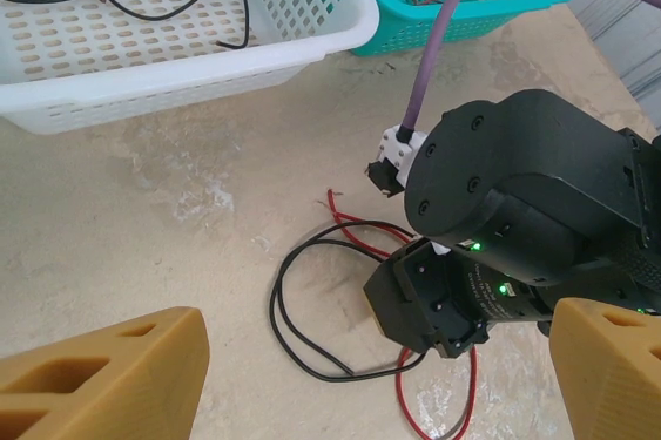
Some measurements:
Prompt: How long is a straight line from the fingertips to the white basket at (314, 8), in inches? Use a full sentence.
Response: From the end effector fingertips to the white basket at (314, 8) it is 12.2 in.

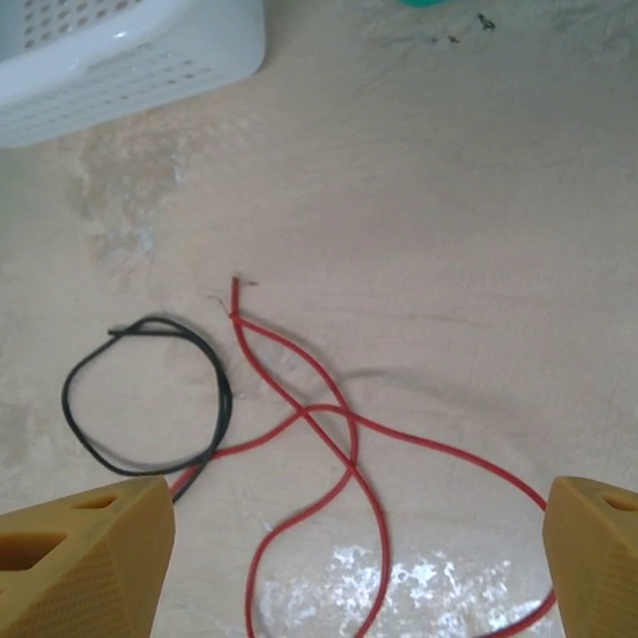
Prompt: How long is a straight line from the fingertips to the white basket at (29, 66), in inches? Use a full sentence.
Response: From the end effector fingertips to the white basket at (29, 66) it is 8.4 in.

